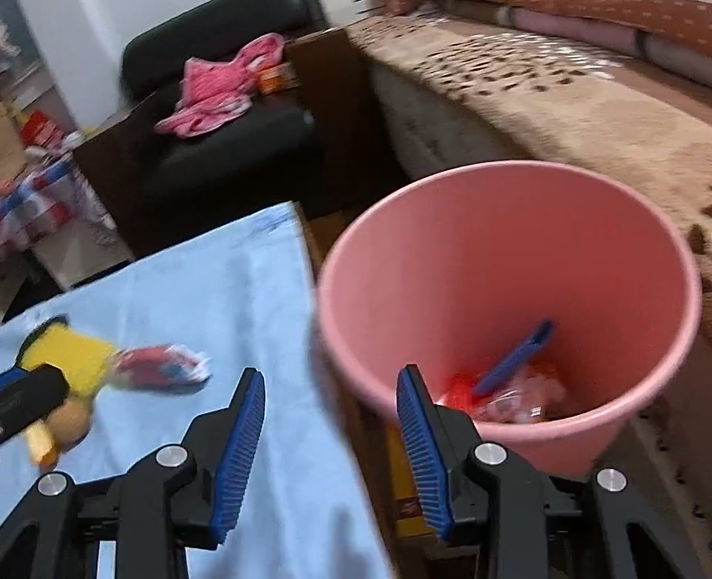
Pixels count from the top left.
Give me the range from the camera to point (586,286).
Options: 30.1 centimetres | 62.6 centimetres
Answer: 30.1 centimetres
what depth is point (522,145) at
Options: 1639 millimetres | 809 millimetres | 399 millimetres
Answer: 399 millimetres
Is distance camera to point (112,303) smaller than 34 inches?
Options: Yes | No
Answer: Yes
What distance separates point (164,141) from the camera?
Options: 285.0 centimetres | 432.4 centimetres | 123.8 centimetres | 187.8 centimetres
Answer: 123.8 centimetres
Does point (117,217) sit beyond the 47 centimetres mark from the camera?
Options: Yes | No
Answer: Yes
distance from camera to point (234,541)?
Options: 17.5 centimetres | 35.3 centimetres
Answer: 17.5 centimetres
